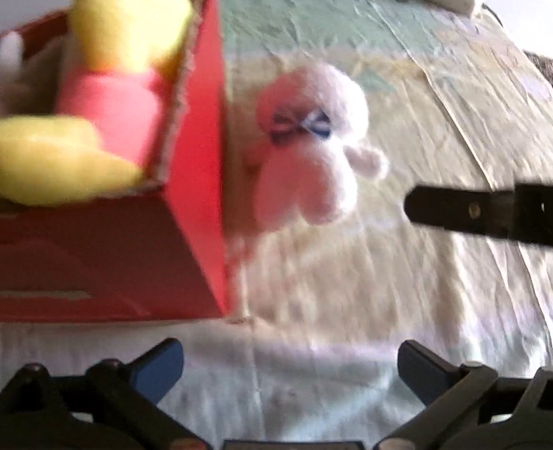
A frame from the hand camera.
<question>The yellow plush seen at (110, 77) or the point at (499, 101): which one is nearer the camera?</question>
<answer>yellow plush seen at (110, 77)</answer>
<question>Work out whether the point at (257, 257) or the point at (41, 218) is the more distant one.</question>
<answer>point at (257, 257)</answer>
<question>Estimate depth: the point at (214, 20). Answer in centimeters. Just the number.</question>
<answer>20</answer>
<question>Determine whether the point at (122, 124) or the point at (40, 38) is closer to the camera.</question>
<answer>point at (122, 124)</answer>
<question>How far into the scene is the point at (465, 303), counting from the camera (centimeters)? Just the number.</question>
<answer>21</answer>
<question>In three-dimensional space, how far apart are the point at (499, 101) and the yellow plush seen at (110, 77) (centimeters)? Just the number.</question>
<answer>38</answer>
